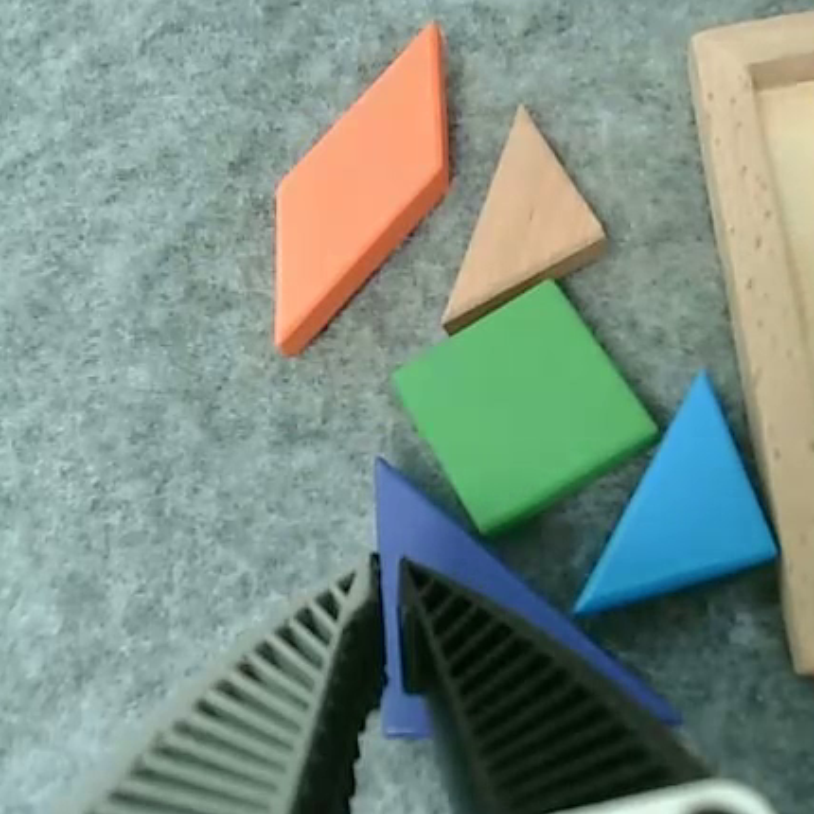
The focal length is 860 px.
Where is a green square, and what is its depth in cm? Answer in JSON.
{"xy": [523, 407], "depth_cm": 14.8}
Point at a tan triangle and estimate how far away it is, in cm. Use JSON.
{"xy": [536, 233], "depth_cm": 16.1}
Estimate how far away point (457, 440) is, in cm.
14.9
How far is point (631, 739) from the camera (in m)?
0.086
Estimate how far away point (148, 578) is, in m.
0.161
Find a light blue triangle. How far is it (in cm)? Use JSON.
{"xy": [691, 527], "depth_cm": 13.6}
